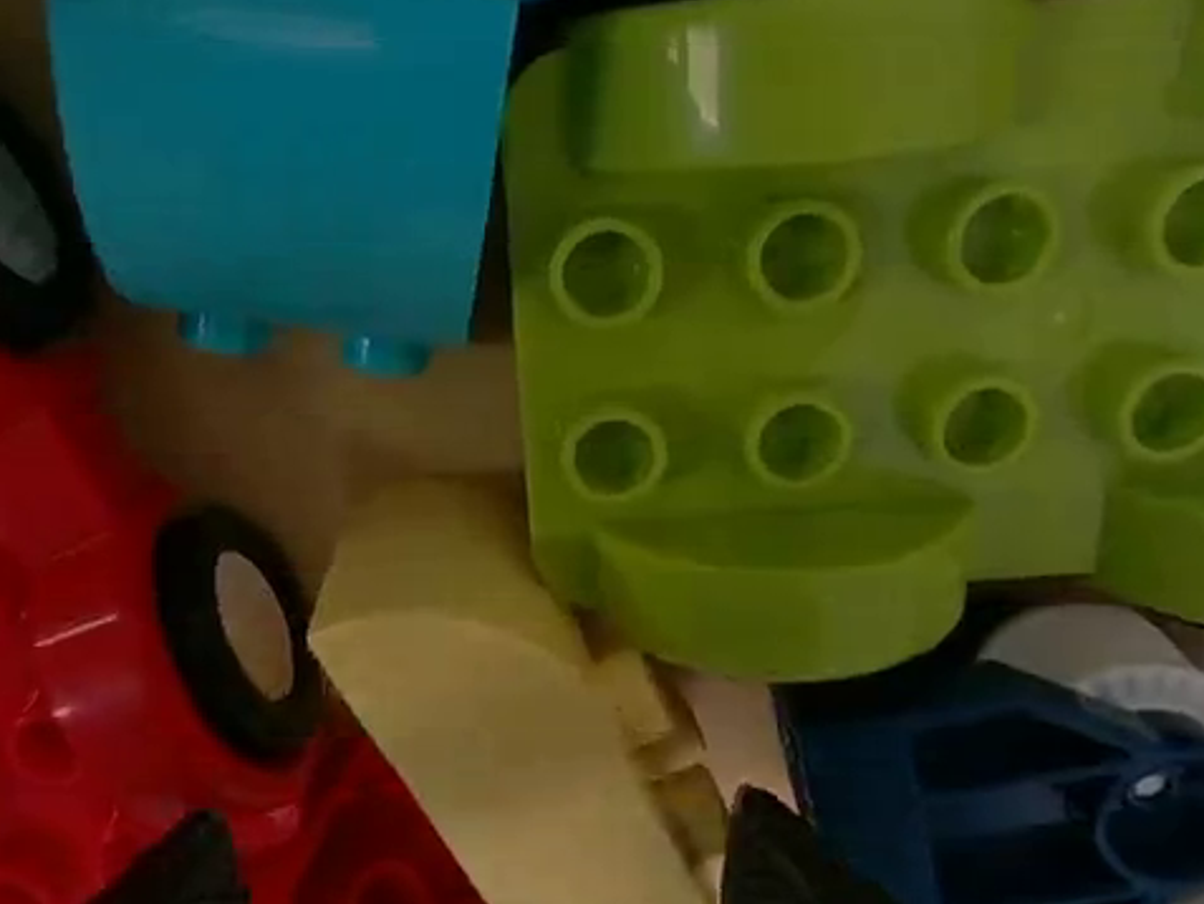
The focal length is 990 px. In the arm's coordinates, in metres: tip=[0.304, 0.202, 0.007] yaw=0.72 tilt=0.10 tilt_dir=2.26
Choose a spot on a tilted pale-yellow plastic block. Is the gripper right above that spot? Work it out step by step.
Tilted pale-yellow plastic block: at (506, 763)
Where the gripper would land: (481, 852)
Error right in the picture ≈ 0.002 m
Error up in the picture ≈ 0.011 m
Picture right, in the arm's axes = (cos(yaw), sin(yaw)) = (cos(0.72), sin(0.72)) = (0.752, 0.659)
Picture up, in the arm's axes = (-sin(yaw), cos(yaw)) = (-0.659, 0.752)
Move = error right × picture right + error up × picture up = 0.002 × (0.752, 0.659) + 0.011 × (-0.659, 0.752) = (-0.006, 0.010) m
New position = tip + move = (0.304, 0.202) + (-0.006, 0.010) = (0.298, 0.212) m
Length of the move = √((-0.006)² + 0.010²) = 0.012 m
Lined up (within 0.02 m)? 0.012 < 0.02, so yes
